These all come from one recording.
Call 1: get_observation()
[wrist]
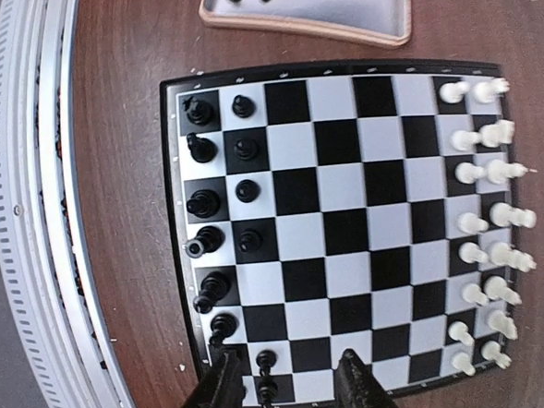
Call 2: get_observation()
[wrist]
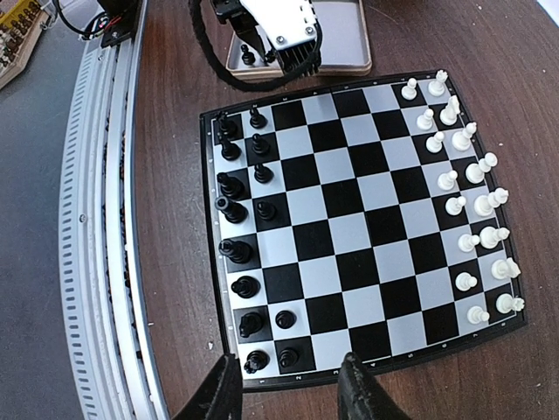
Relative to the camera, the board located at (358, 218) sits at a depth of 0.25 meters.
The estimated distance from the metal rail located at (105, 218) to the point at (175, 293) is 0.13 meters.
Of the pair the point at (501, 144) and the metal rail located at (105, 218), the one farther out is the metal rail located at (105, 218).
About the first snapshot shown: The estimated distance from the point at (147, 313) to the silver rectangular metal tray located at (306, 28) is 0.26 meters.
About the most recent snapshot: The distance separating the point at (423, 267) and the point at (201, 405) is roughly 0.22 meters.
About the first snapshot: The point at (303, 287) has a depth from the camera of 0.22 meters.
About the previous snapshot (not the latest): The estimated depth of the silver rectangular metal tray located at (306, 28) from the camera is 0.21 meters.
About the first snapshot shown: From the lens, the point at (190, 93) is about 0.21 meters away.
